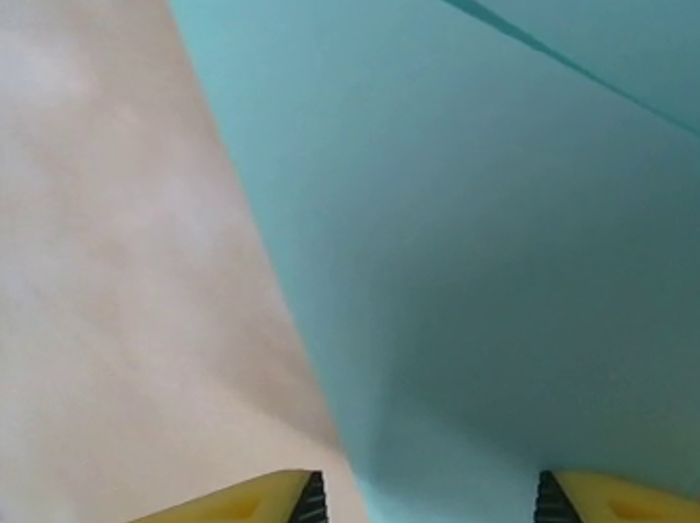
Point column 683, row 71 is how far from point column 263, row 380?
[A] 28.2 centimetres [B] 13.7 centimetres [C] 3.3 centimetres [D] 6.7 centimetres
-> D
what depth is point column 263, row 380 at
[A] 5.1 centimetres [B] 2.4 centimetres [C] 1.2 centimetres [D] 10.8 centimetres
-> D
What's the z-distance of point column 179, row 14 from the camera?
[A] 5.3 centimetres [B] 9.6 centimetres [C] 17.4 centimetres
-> B
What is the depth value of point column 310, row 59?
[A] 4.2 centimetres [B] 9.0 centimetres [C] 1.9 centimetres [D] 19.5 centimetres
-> B
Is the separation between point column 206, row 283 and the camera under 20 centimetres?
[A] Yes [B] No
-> A
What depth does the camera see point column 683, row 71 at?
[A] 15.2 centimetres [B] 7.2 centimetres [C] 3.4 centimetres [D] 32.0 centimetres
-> B
